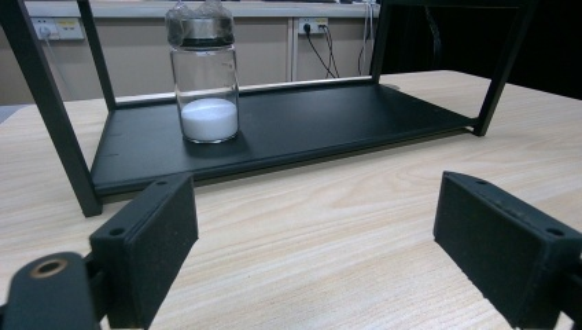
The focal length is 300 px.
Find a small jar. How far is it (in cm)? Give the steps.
Location: (202, 55)
Edge pixels: (173, 76), (235, 68)
Span in pixels = sqrt((235 - 173)^2 + (76 - 68)^2) = 63 px
Actual span: about 5.4 cm
Depth = focal length * actual span / span in pixels = 300 * 5.4 / 63 = 25.7 cm
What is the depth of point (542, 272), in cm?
6.2
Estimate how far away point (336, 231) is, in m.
0.194
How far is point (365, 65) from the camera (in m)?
1.826
